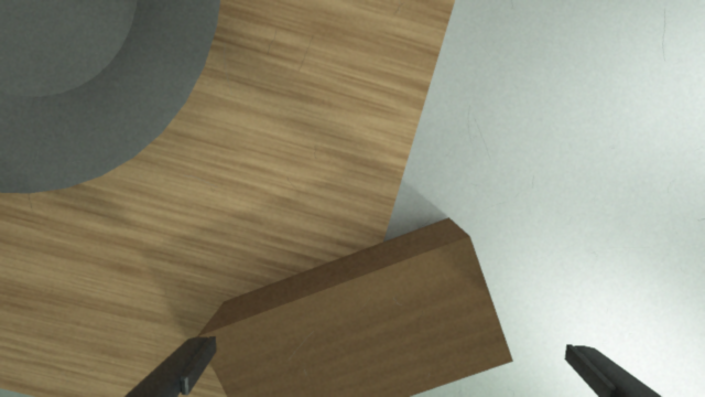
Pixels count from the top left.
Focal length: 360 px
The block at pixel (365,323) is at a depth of 114 millimeters.
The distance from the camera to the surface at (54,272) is 137 millimeters.
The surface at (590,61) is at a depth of 124 millimeters.
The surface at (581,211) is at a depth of 133 millimeters.
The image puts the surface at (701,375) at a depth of 144 millimeters.
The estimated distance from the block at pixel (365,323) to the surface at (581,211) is 89 millimeters.
